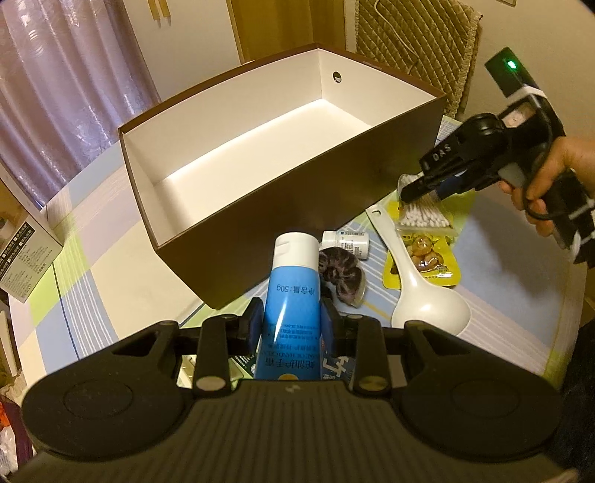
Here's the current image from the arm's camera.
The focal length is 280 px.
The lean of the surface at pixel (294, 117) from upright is 87°.
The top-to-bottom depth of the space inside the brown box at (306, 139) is 11.4 centimetres.
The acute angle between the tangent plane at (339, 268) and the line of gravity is 75°.
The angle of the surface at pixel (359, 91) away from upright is 0°.
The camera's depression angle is 57°.
